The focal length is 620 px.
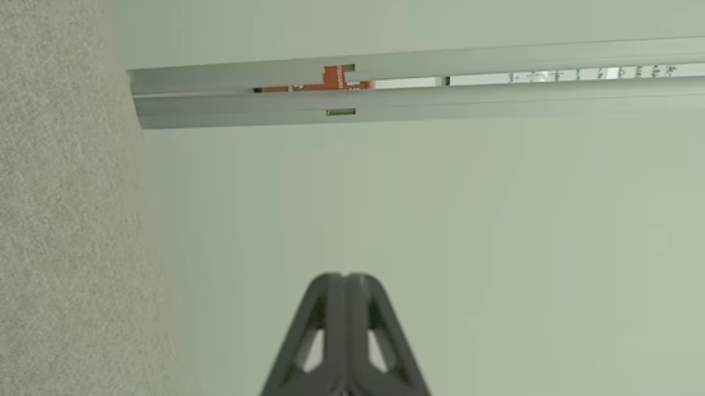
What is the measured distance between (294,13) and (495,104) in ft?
0.831

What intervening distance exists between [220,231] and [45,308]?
0.565m

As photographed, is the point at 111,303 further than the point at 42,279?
Yes

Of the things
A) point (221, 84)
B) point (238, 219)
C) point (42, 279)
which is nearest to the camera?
point (42, 279)

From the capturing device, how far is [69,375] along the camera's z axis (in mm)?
272

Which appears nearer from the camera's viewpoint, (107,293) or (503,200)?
(107,293)

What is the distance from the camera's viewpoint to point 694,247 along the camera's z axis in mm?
816

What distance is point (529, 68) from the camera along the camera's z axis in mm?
713

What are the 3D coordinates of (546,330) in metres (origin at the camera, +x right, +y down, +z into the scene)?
(0.282, 0.190, 0.883)

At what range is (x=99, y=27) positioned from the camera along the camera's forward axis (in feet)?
1.117

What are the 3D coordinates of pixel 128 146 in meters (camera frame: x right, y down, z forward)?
(-0.134, -0.032, 0.367)

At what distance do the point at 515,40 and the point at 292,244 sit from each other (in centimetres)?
37.3

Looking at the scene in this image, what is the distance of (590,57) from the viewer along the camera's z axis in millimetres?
702

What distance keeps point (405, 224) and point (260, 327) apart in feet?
0.891

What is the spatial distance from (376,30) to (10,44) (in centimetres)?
49.5

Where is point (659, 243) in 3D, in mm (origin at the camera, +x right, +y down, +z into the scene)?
(404, 59, 813)

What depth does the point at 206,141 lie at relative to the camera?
2.495 feet

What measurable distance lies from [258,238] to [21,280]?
1.903 feet

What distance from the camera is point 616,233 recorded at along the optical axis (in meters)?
0.808

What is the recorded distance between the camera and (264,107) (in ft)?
2.428

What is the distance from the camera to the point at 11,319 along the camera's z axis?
0.232 meters

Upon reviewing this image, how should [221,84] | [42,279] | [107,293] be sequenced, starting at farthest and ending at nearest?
1. [221,84]
2. [107,293]
3. [42,279]
